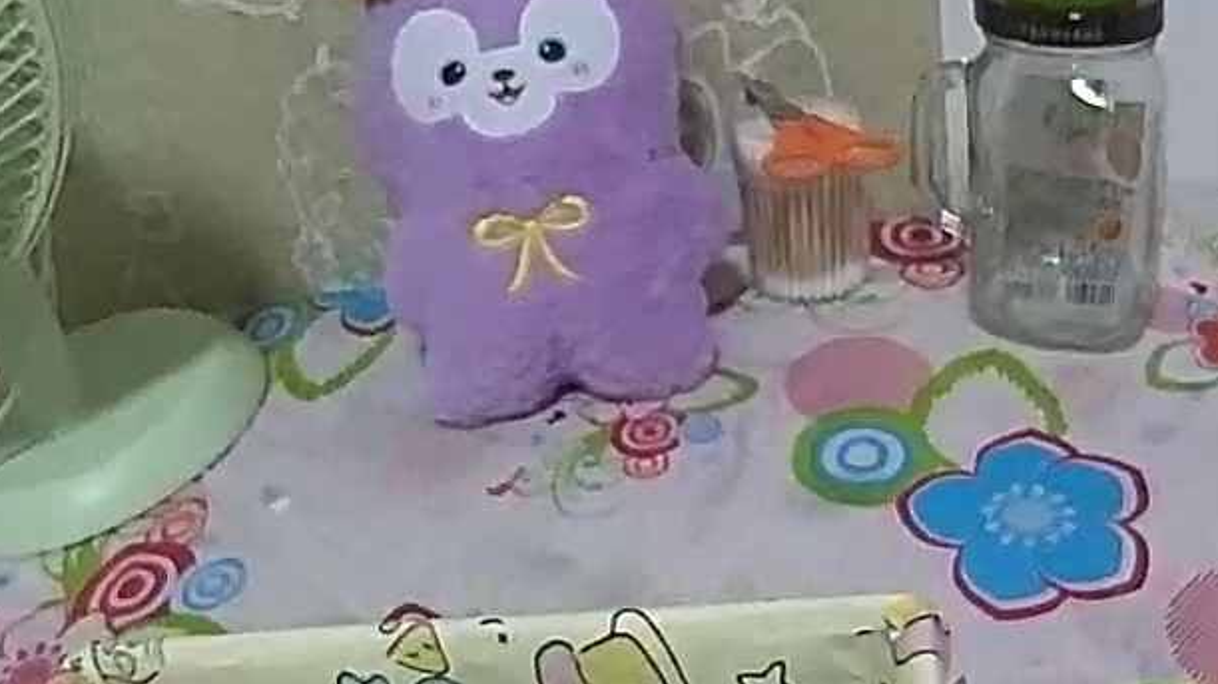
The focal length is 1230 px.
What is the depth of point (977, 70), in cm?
42.7
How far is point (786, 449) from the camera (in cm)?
44.3
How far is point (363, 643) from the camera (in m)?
0.253
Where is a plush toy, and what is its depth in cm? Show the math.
Location: (519, 68)
Edge pixels: (380, 183), (676, 119)
Size in pixels = √((676 − 380)² + (183 − 119)²) = 303 px
Actual size ≈ 11.9 cm
Distance from the camera = focal length × actual size / size in pixels = 1230 × 11.9 / 303 = 48.3 cm
